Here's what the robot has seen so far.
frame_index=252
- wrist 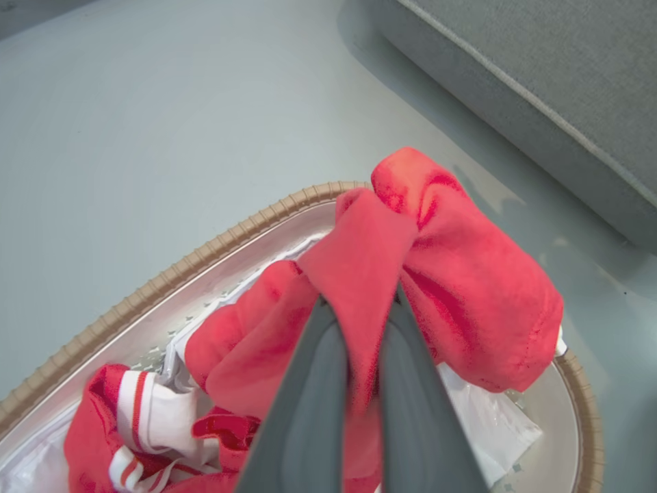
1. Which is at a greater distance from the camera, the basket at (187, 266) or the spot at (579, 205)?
spot at (579, 205)
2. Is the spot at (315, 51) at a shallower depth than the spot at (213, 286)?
no
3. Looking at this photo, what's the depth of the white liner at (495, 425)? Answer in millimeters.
213
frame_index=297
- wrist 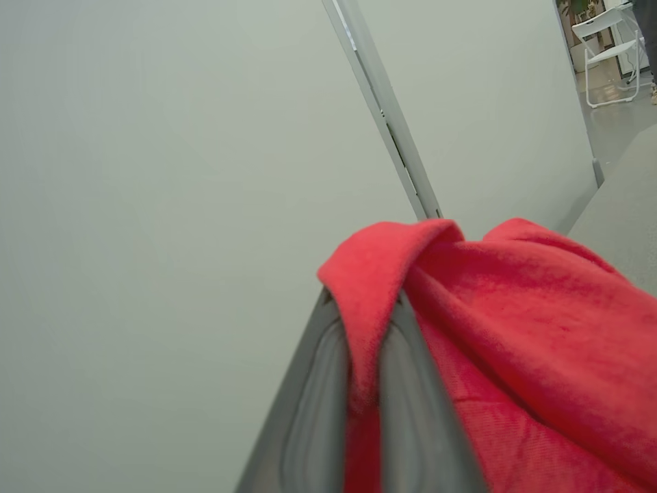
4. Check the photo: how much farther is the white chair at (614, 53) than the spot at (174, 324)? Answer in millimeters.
2066
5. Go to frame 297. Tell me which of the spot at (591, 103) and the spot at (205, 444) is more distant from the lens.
spot at (591, 103)
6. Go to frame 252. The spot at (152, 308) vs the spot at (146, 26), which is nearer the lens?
spot at (152, 308)
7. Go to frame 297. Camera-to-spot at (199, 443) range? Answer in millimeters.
513
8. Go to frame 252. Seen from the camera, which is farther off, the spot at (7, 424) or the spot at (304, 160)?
spot at (304, 160)
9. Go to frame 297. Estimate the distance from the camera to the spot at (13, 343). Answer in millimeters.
393
